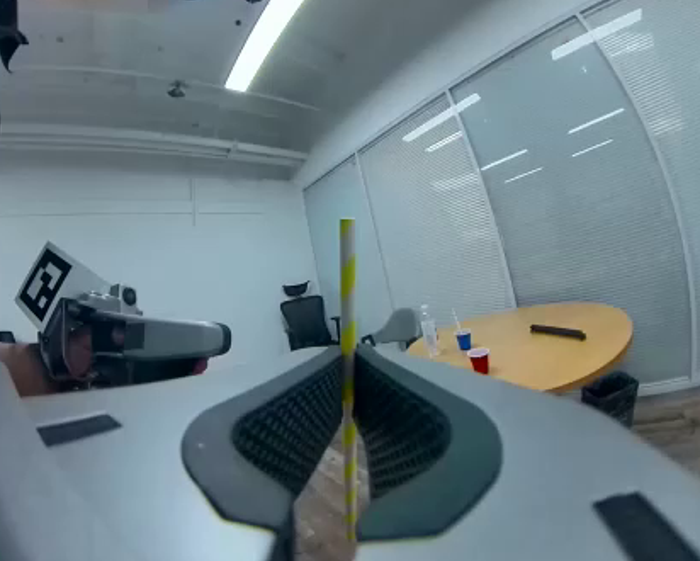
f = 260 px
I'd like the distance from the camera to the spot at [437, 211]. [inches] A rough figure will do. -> 75 inches
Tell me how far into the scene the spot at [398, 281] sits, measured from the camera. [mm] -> 2333 millimeters
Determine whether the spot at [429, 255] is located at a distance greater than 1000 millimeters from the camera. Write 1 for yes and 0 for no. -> 1
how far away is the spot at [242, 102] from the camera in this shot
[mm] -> 2349 millimeters
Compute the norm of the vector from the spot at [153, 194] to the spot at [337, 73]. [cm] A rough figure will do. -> 254 centimeters
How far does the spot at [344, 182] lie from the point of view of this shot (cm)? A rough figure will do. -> 263 centimeters
